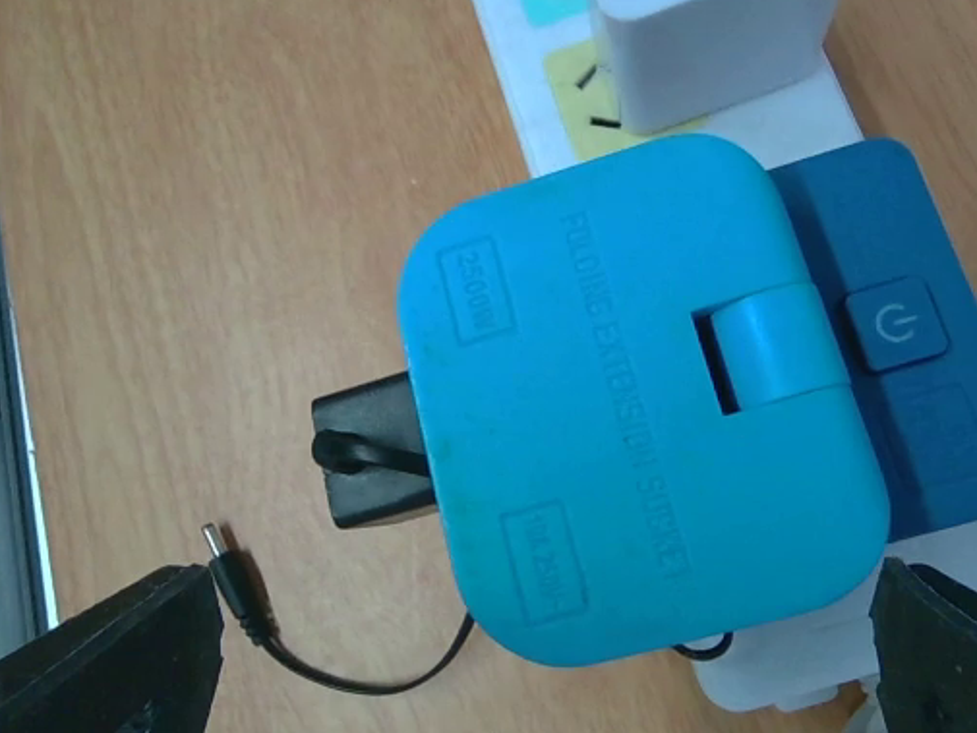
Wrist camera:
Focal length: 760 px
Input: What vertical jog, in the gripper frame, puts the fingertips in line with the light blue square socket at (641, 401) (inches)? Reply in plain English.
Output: For the arm to point straight at the light blue square socket at (641, 401), its up/down shift in the tool frame is 0.8 inches up.
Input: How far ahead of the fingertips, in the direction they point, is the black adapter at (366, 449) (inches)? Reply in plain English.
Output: Along the tool axis, the black adapter at (366, 449) sits beyond the tool tip by 1.4 inches.
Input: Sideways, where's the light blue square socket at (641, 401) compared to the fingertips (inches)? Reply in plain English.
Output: The TCP must translate sideways to align with the light blue square socket at (641, 401), by 0.5 inches right.
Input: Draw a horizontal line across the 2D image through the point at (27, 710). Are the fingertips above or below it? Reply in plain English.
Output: In the 2D image, the fingertips are above the point at (27, 710).
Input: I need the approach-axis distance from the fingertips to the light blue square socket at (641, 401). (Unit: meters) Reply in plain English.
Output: The approach-axis offset between the TCP and the light blue square socket at (641, 401) is 0.014 meters.
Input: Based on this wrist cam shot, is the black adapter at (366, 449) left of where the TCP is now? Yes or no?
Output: Yes
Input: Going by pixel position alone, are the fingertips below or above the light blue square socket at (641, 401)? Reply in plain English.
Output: In the photo, the fingertips are below the light blue square socket at (641, 401).
